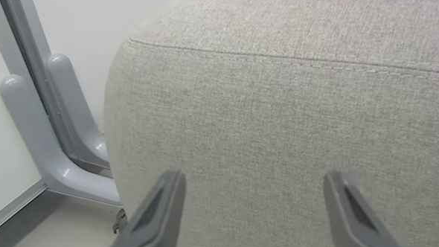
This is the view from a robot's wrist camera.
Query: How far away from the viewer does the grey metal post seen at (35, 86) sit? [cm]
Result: Its depth is about 60cm.
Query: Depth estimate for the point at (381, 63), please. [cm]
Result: About 21cm from the camera.
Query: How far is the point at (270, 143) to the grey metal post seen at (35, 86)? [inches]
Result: About 19in, straight-line.
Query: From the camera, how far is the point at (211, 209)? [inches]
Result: Approximately 12in.
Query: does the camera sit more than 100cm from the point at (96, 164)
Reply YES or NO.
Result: NO
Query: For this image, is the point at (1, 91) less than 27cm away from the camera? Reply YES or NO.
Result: NO
